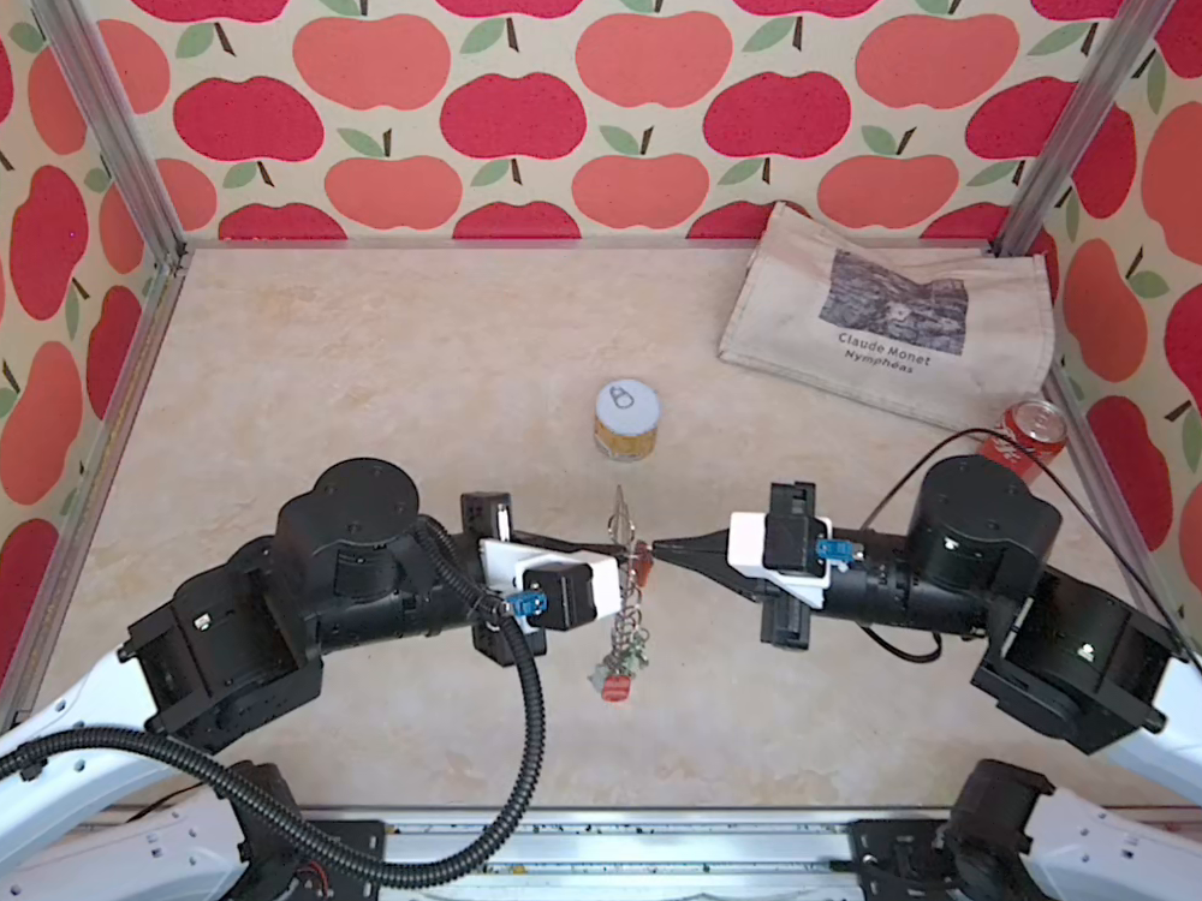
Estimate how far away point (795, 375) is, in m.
1.083
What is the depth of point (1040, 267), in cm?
111.1
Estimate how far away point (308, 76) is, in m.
1.087
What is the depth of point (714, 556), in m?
0.561
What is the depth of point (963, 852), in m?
0.660
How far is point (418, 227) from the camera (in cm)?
127.6
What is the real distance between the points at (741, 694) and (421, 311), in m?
0.605
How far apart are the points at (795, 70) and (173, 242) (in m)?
0.882
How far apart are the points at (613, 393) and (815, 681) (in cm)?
35.9
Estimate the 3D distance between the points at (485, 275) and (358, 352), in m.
0.203
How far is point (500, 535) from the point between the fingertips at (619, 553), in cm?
10.3
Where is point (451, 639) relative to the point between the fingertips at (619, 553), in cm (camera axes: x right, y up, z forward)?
-10.8, -3.8, -5.8
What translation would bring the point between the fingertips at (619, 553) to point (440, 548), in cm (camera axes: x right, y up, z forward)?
-11.4, 1.9, -6.2
